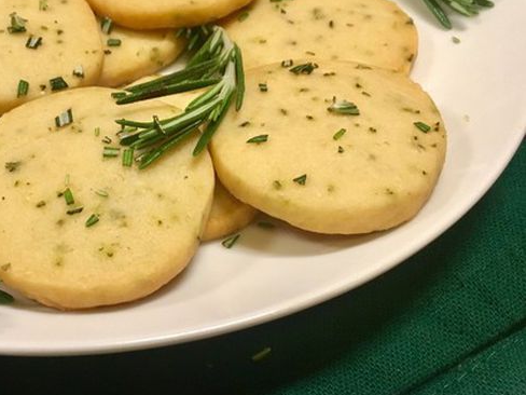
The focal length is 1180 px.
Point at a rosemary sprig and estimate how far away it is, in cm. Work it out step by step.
Position in the image: (199, 110)
Edge pixels: (135, 158), (236, 45)
Apparent size = sqrt((236 - 135)**2 + (158 - 45)**2) = 152 px
Actual size ~ 3.8 cm
Distance from the camera = focal length * actual size / apparent size = 1180 * 3.8 / 152 = 29.5 cm
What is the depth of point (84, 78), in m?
0.32
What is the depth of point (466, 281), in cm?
31.5
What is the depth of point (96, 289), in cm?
27.3
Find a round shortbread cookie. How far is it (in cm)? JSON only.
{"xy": [82, 204], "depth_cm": 28.7}
